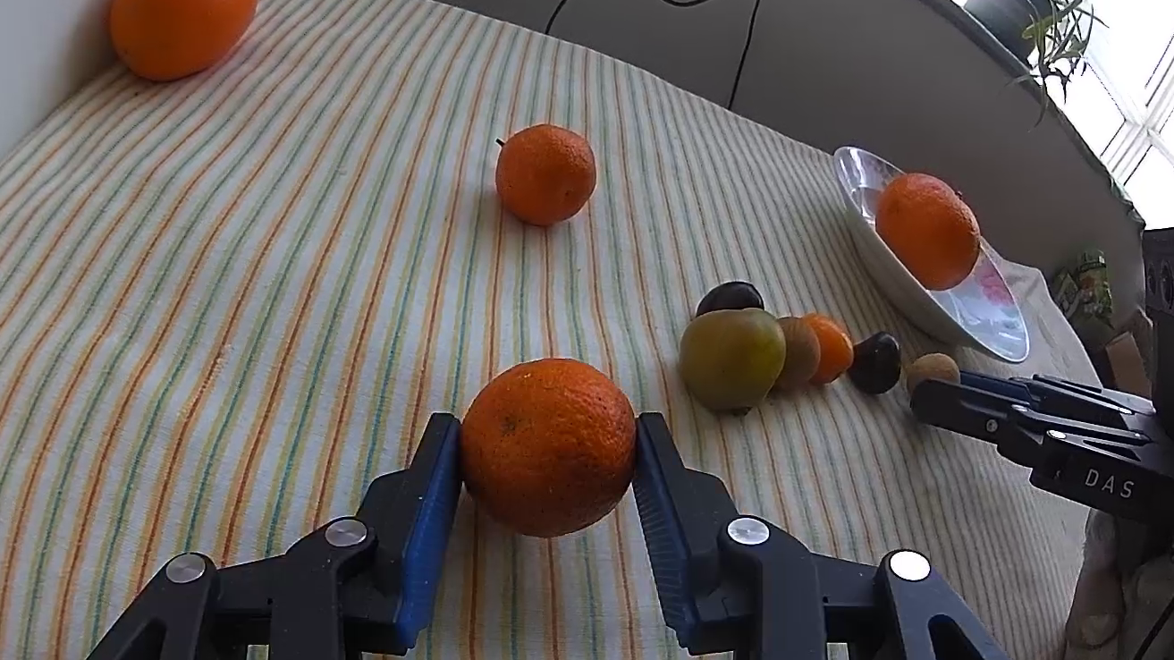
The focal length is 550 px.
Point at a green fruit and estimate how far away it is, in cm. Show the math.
Position in the image: (734, 352)
Edges: (729, 310), (736, 410)
Size in the image = √((736 − 729)² + (410 − 310)²) = 100 px
Physical size ≈ 3.1 cm
Depth = focal length × physical size ÷ size in the image = 550 × 3.1 ÷ 100 = 17.1 cm
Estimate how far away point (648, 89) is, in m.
0.323
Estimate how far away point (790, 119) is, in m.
0.569
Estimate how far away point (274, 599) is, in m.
0.061
